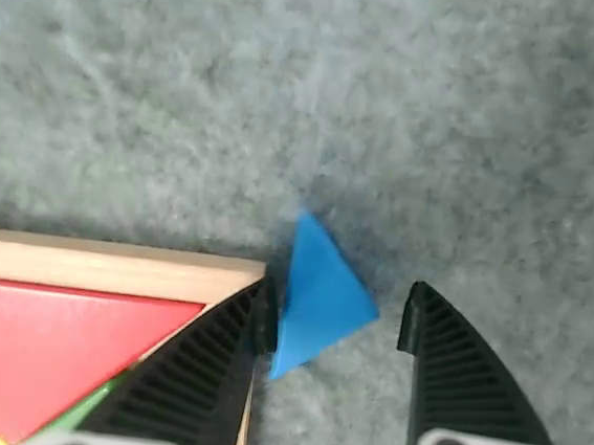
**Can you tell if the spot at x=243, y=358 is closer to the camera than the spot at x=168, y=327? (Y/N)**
Y.

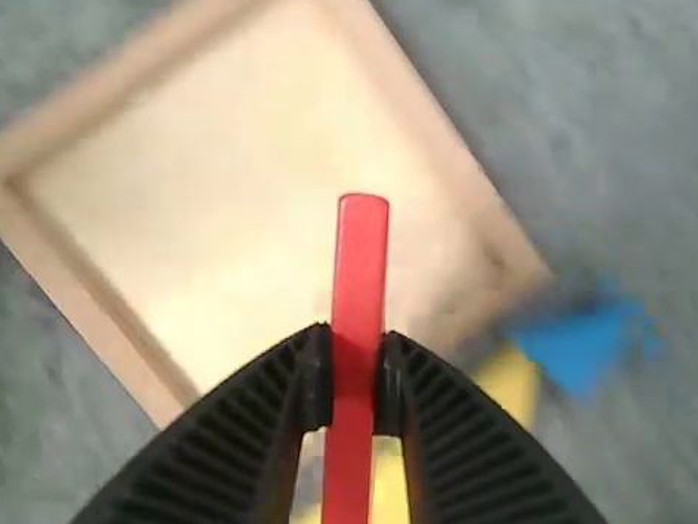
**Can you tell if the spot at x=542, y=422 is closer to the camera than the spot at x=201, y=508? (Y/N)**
N.

